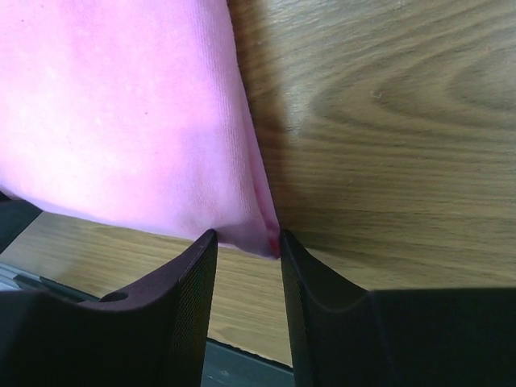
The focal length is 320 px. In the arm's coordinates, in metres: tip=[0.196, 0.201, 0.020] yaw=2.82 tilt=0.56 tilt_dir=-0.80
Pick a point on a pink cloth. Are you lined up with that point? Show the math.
Pink cloth: pixel (127, 132)
Spot straight below the gripper: (247, 237)
Offset right in the picture ≈ -0.055 m
Offset up in the picture ≈ 0.045 m
Picture right, in the arm's axes = (cos(yaw), sin(yaw)) = (cos(2.82), sin(2.82)) = (-0.949, 0.316)
Picture up, in the arm's axes = (-sin(yaw), cos(yaw)) = (-0.316, -0.949)
Move = offset right × picture right + offset up × picture up = -0.055 × (-0.949, 0.316) + 0.045 × (-0.316, -0.949) = (0.038, -0.060) m
Goal = tip + move = (0.196, 0.201) + (0.038, -0.060) = (0.234, 0.141) m
Distance to move = √(0.038² + (-0.060)²) = 0.071 m
Lined up (within 0.02 m)? 0.071 ≥ 0.02, so no
